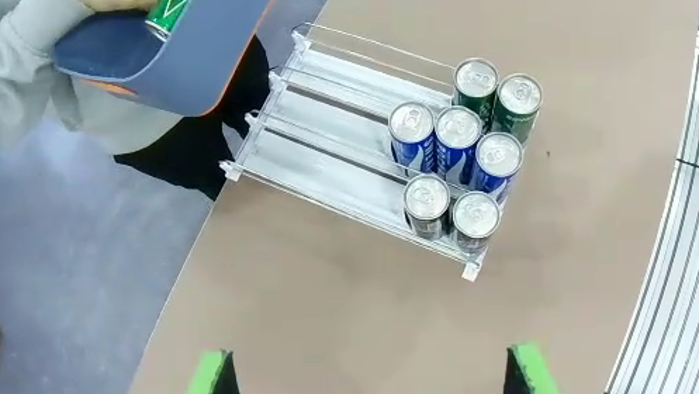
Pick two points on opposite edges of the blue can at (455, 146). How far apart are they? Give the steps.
Real span ~ 4.1 cm
Opposite edges: (436, 146), (474, 146)
Apparent span = 474 - 436 = 38 px
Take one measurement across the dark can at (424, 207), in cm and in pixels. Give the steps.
Real span ~ 4.7 cm
Opposite edges: (404, 207), (447, 207)
Apparent span = 447 - 404 = 43 px
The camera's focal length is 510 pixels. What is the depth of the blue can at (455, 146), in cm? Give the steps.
Depth = focal length * real span / apparent span = 510 * 4.1 / 38 = 55.0 cm
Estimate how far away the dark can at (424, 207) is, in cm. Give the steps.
Depth = focal length * real span / apparent span = 510 * 4.7 / 43 = 55.7 cm
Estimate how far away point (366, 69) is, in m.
0.733
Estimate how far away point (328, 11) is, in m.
0.777
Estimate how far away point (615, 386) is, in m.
0.684
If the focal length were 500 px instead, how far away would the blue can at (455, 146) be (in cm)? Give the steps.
Depth = focal length * real span / apparent span = 500 * 4.1 / 38 = 53.9 cm
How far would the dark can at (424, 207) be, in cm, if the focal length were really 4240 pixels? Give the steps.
Depth = focal length * real span / apparent span = 4240 * 4.7 / 43 = 463.4 cm
